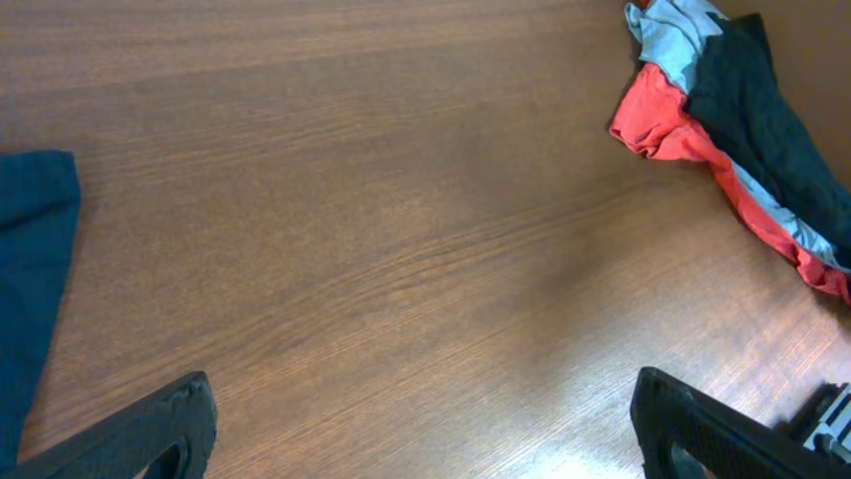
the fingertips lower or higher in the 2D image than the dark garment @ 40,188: lower
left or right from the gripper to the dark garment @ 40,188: left
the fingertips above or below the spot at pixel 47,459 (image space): above
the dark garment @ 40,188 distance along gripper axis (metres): 0.22
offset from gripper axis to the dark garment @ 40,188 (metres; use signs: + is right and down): -0.27, 0.03
